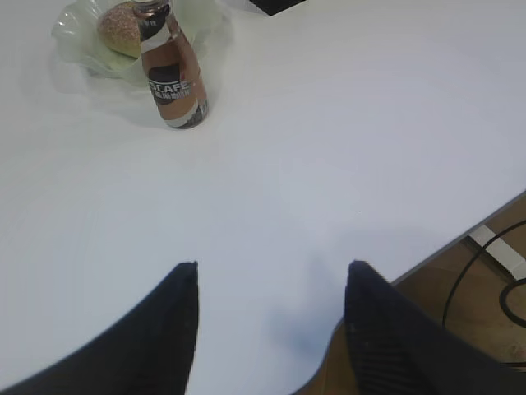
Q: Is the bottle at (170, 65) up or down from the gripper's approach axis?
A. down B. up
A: B. up
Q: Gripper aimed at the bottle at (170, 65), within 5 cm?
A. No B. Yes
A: A. No
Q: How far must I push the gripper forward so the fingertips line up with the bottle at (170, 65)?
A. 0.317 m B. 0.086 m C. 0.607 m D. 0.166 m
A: A. 0.317 m
